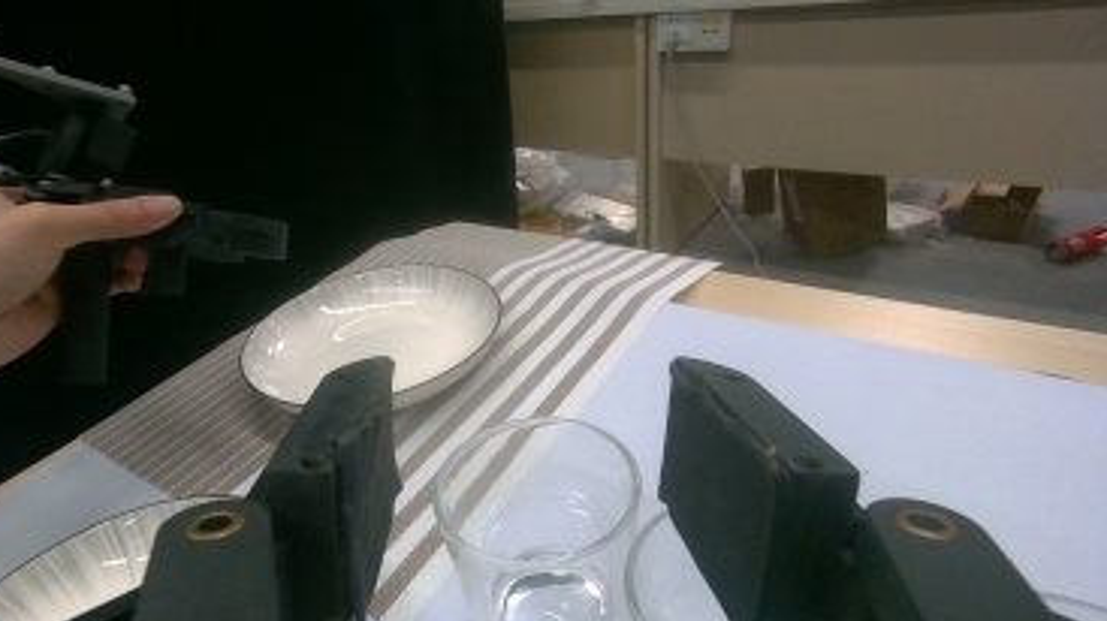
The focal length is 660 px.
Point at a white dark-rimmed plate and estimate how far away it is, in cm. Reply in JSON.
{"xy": [378, 330], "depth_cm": 51.3}
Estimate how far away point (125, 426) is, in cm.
45.6
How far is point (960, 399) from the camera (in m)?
0.356
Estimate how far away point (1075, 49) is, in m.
1.177
